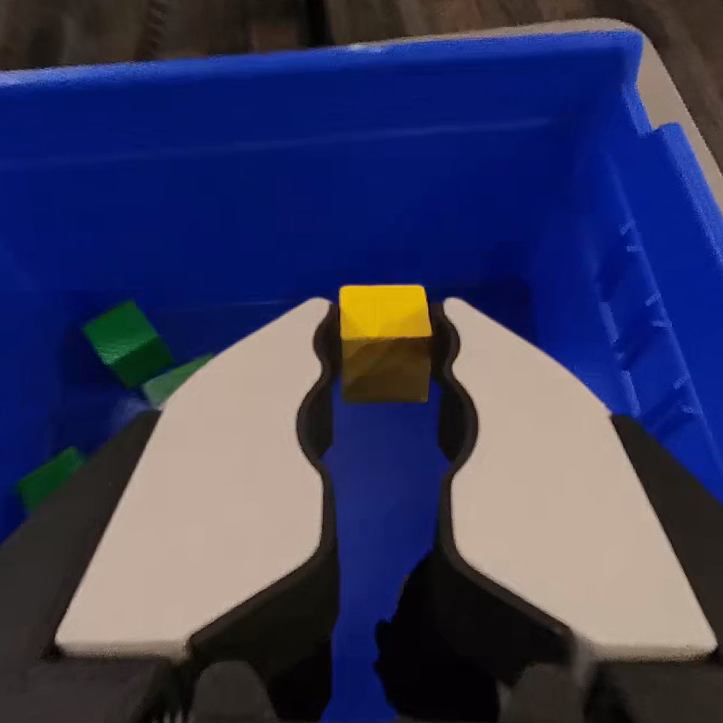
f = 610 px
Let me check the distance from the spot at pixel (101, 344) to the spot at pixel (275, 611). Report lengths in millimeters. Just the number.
173
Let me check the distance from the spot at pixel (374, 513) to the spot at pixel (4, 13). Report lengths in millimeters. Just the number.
2282
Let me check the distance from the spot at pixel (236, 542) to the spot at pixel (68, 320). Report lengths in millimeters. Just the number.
198
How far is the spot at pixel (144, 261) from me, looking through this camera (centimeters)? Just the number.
22.4
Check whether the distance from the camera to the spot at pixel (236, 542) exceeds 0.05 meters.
Yes
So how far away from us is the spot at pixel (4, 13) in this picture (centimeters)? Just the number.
189.3
